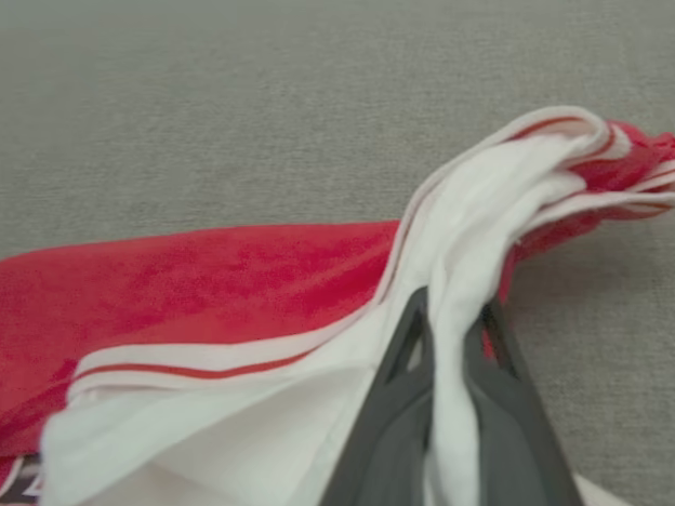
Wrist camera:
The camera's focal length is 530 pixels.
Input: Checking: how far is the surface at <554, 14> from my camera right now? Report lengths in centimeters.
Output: 25.7 cm
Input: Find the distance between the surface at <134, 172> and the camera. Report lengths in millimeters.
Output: 240 mm
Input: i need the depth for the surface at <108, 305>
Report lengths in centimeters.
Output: 17.7 cm
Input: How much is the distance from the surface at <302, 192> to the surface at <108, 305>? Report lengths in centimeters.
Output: 7.3 cm
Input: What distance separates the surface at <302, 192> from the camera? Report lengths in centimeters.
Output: 20.7 cm
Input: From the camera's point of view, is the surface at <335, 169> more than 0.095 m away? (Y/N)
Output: Y
